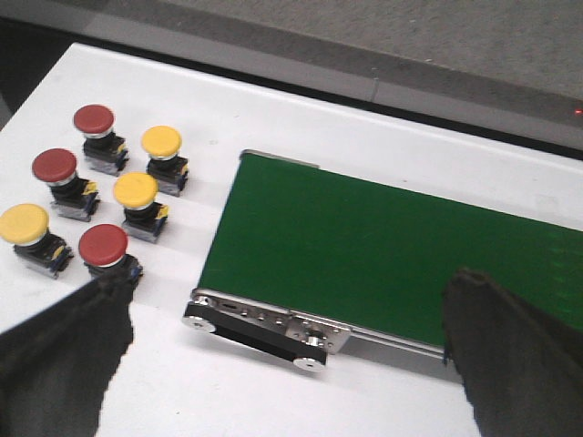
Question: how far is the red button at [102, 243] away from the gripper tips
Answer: 11.5 in, roughly.

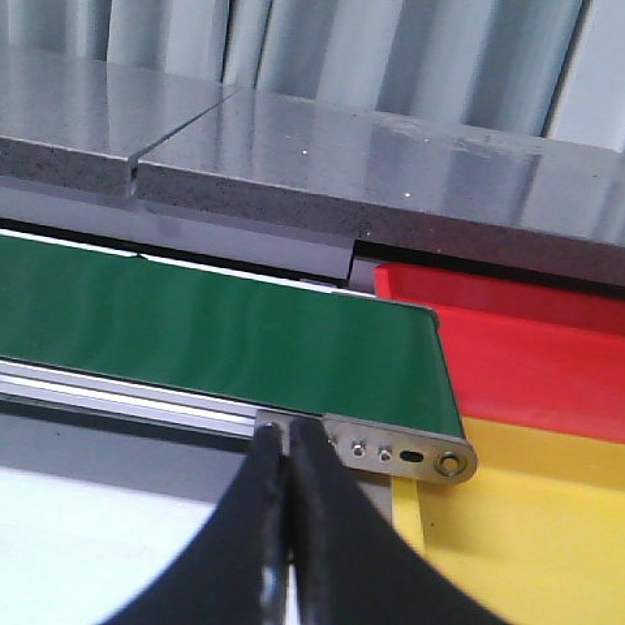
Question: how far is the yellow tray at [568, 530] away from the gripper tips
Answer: 12.5 in, roughly.

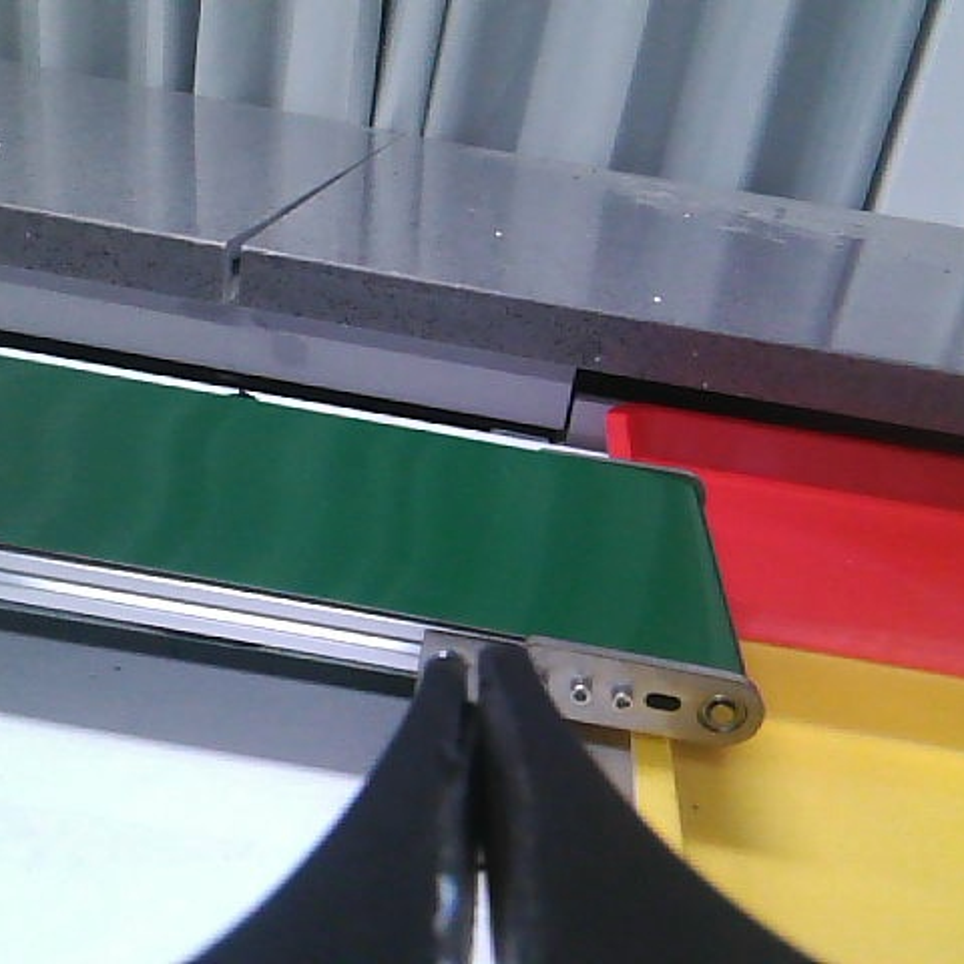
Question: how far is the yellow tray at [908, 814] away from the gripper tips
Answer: 12.5 in, roughly.

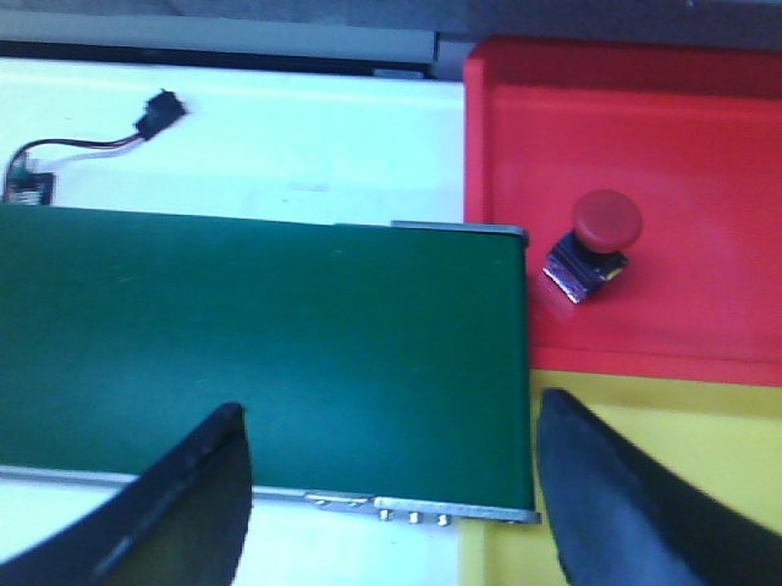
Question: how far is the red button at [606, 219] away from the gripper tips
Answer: 10.1 in, roughly.

